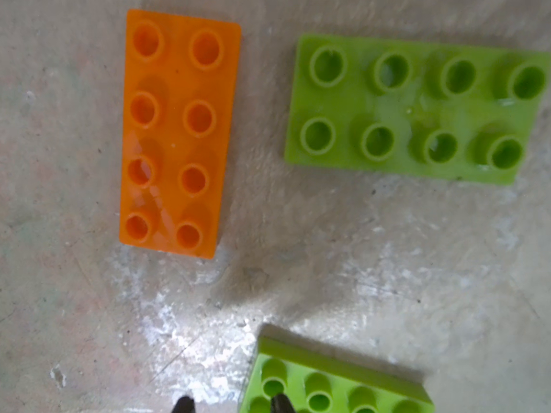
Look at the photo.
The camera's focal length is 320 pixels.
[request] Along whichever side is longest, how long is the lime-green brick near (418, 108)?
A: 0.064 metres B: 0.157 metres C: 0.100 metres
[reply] A
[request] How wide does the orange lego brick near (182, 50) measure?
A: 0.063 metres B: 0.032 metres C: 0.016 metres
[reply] B
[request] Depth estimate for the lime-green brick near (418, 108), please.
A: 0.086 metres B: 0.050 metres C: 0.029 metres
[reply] A
